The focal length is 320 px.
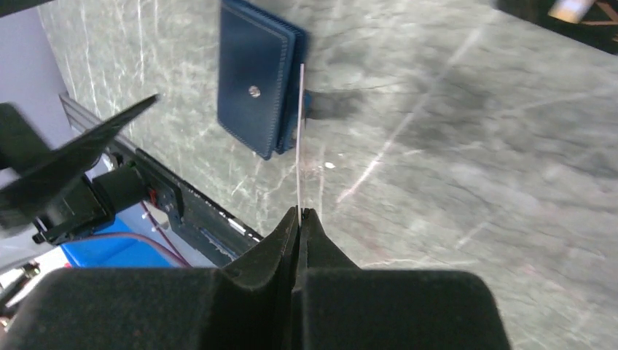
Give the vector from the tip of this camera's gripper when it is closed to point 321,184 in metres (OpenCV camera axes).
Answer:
(0.011, -0.010, 0.114)

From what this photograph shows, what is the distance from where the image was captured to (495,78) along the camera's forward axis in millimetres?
154

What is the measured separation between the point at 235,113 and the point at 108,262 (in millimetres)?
530

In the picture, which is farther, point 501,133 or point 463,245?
point 463,245

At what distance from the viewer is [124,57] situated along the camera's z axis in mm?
385

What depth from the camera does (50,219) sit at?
388mm

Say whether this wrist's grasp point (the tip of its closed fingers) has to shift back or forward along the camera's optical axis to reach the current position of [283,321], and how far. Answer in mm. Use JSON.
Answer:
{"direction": "back", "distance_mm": 90}

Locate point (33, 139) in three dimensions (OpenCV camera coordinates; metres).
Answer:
(-0.183, -0.022, 0.204)

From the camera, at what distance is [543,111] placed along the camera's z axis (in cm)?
14.7

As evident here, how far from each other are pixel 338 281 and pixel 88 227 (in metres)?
0.493

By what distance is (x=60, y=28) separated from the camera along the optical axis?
0.479 meters

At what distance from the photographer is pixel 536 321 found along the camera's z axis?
19.4 cm

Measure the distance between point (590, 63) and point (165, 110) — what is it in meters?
0.388

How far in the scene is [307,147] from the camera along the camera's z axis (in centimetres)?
25.4

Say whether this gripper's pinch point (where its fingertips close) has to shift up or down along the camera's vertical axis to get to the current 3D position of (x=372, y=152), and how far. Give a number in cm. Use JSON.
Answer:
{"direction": "up", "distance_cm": 3.3}

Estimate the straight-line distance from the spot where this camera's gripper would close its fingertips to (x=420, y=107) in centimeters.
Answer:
9.4

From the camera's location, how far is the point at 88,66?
0.472m

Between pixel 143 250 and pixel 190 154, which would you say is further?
pixel 143 250

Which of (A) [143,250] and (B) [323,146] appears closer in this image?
(B) [323,146]

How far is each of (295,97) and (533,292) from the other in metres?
0.198

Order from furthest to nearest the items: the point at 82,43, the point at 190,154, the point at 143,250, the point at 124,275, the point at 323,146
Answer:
the point at 143,250 → the point at 82,43 → the point at 190,154 → the point at 323,146 → the point at 124,275

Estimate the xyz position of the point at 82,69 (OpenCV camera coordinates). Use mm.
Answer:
(-365, -163, 492)

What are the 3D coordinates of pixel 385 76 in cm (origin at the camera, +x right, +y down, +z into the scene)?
(4.3, -5.8, 18.9)

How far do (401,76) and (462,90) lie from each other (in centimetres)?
3.4

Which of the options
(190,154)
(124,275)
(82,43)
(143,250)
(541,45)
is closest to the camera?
(124,275)

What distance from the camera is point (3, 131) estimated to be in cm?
18.4

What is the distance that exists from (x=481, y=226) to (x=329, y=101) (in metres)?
0.126
